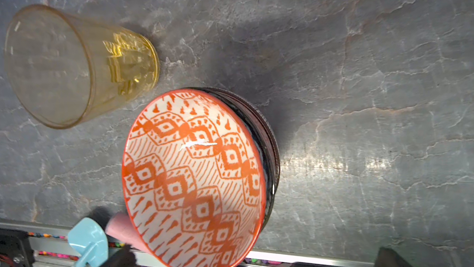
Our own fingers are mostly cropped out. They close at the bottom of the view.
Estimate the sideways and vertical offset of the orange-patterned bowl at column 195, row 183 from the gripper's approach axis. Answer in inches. The gripper should go 1.9 in to the left and 2.2 in down.
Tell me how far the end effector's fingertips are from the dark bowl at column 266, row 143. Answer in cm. It measures 8.3 cm.
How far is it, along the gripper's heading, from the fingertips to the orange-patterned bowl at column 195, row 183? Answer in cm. About 11.1 cm.
